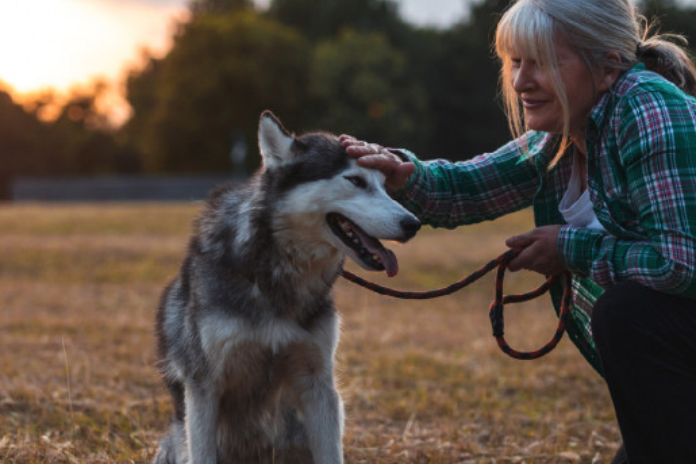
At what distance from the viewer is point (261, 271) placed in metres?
4.00

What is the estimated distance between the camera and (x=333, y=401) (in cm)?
411

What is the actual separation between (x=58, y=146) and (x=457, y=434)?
61920 millimetres

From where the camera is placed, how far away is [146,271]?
45.8 feet

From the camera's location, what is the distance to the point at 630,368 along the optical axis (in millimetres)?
3673

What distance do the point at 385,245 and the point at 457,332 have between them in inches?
209

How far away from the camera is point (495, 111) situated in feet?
179

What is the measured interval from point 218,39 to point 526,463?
176 feet

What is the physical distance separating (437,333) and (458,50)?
4983 cm

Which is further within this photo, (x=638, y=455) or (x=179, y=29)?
(x=179, y=29)

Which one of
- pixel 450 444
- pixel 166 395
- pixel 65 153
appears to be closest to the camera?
pixel 450 444

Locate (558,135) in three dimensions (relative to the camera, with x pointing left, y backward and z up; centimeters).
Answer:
(-90, -440, 41)

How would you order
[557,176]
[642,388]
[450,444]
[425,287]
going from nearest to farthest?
[642,388] < [557,176] < [450,444] < [425,287]

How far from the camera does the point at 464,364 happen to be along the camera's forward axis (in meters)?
7.78

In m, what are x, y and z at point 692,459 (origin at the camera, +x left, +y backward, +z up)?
(-1.22, -3.68, -0.80)

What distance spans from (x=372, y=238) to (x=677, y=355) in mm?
1225

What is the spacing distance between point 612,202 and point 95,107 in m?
73.9

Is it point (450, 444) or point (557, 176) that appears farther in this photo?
point (450, 444)

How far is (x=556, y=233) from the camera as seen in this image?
12.7ft

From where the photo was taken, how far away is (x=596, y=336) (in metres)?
3.76

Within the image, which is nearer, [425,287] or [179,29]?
[425,287]

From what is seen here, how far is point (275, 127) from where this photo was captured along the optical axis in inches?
162

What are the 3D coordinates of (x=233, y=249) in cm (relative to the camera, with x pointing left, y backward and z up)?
(45, -405, -7)
